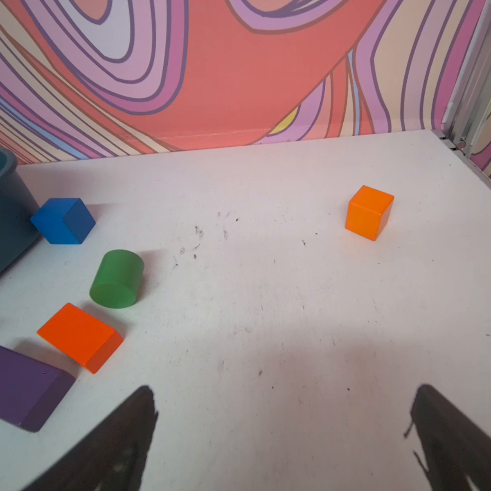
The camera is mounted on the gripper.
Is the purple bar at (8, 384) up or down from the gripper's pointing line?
down
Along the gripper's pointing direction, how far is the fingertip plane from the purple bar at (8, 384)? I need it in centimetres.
5.0
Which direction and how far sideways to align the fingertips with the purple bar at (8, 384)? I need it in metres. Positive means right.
-0.167
